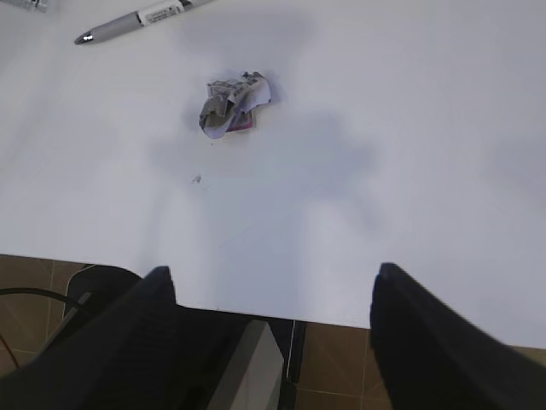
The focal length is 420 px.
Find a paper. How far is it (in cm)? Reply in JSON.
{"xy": [226, 113], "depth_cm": 29.6}
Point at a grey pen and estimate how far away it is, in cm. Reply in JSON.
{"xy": [135, 20], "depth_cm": 32.0}
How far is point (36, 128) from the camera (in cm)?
33.6
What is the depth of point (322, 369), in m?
1.029
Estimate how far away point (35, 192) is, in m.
0.335
